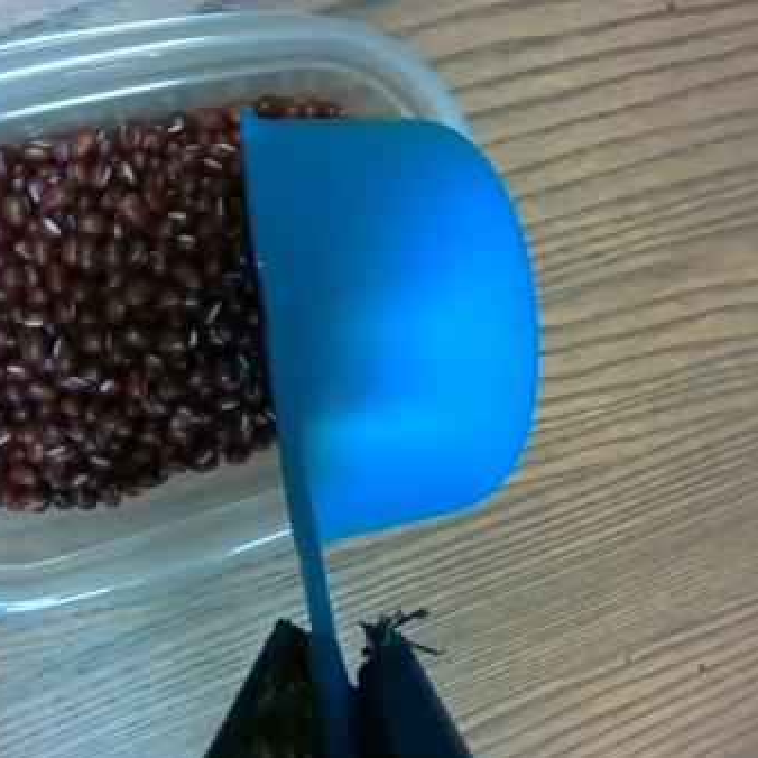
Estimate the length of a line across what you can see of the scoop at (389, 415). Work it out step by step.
Real span ~ 4.2 cm
Endpoints: (279, 430), (535, 397)
Span in the image = sqrt((535 - 279)**2 + (430 - 397)**2) = 258 px
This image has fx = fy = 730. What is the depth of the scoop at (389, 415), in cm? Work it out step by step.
Distance from the camera = focal length * real span / span in the image = 730 * 4.2 / 258 = 11.9 cm
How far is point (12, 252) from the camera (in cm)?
16.9
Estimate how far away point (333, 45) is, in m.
0.155
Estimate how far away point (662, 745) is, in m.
0.344
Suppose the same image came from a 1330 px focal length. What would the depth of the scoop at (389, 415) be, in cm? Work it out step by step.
Distance from the camera = focal length * real span / span in the image = 1330 * 4.2 / 258 = 21.7 cm
